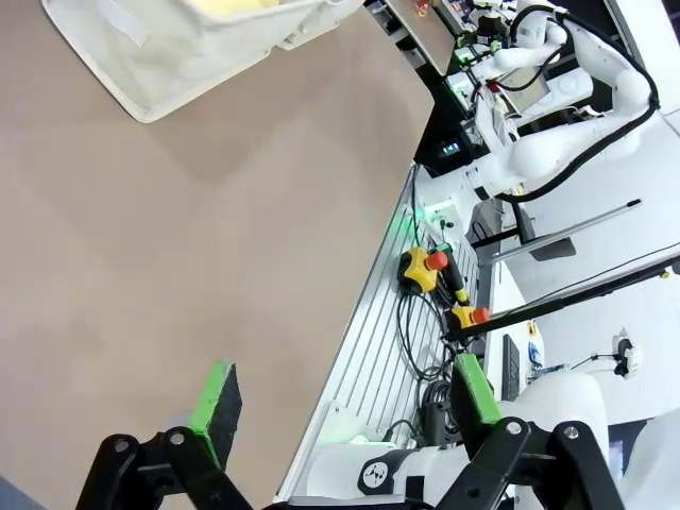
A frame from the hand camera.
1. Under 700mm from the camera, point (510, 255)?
No
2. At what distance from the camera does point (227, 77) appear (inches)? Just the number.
16.6
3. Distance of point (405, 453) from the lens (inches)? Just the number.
17.8
